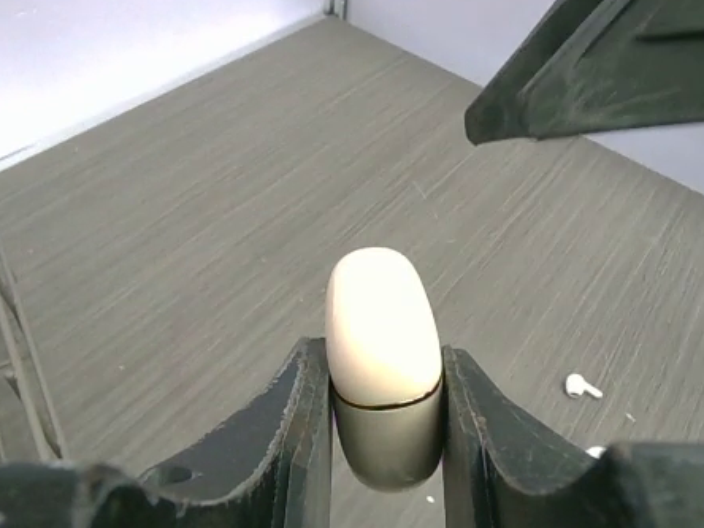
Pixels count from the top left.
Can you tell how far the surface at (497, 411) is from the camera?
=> 3.8 in
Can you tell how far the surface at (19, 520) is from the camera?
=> 1.3 in
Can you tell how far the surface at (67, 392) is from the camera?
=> 18.5 in
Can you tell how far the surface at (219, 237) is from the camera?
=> 23.4 in
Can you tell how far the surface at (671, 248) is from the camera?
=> 25.1 in
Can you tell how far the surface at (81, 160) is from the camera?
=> 25.6 in
